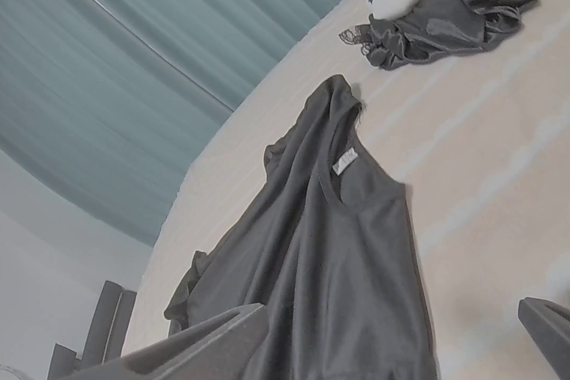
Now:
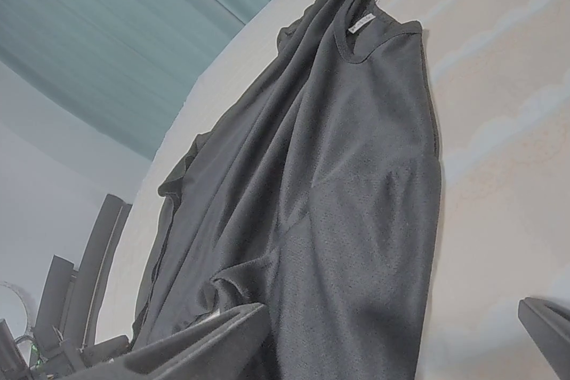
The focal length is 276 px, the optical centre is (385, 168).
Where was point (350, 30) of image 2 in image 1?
[334, 169]
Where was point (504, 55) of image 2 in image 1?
[487, 238]
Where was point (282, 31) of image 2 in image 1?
[268, 149]
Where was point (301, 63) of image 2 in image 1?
[292, 202]
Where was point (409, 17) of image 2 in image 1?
[391, 166]
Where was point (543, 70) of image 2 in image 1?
[526, 263]
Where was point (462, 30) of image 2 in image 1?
[445, 194]
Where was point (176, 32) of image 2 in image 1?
[166, 120]
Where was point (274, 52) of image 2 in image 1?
[263, 174]
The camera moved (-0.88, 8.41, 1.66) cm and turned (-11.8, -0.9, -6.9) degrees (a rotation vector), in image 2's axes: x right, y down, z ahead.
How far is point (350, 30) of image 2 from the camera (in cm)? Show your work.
In image 1: (334, 169)
Lens distortion: too large to triangulate
Depth: about 28.7 cm
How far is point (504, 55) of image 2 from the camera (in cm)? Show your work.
In image 1: (487, 238)
Lens distortion: too large to triangulate
Depth: about 15.0 cm
